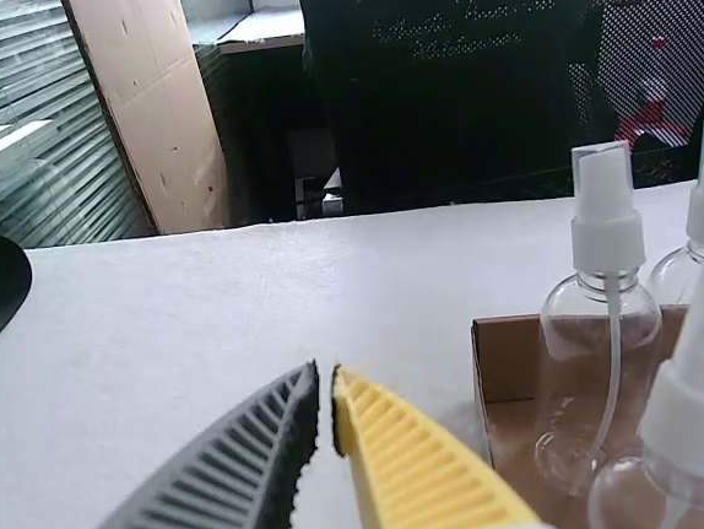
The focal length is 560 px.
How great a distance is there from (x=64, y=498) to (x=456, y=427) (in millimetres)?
207

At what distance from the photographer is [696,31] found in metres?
0.58

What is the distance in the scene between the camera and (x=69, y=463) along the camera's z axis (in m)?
0.31

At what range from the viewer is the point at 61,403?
0.35 meters

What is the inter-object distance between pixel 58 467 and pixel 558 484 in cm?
25.9

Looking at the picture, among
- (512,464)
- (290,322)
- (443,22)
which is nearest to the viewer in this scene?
(512,464)

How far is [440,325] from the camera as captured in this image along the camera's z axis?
37.3 centimetres

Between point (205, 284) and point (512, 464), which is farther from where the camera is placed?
point (205, 284)

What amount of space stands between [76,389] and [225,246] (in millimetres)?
171

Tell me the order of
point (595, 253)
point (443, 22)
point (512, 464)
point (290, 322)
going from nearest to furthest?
point (595, 253) < point (512, 464) < point (290, 322) < point (443, 22)

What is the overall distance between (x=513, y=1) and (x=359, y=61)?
0.520 ft

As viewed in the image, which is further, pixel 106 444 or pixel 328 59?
pixel 328 59

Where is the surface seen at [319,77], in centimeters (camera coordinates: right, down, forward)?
(-3.5, -20.0, 59.6)

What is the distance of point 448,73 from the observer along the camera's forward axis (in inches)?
22.86

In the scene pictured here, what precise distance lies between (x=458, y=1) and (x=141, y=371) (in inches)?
17.17

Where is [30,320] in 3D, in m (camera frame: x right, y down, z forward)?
(-0.244, 0.043, 0.422)

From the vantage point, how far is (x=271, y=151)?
1741 millimetres

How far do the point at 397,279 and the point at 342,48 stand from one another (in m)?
0.28

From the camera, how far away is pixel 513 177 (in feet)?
2.13

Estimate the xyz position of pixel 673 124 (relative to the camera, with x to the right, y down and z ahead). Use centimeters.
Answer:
(37.0, -16.1, 64.3)

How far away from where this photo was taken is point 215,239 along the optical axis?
0.49 metres

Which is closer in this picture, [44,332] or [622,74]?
[44,332]

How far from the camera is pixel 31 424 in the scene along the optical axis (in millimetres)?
335
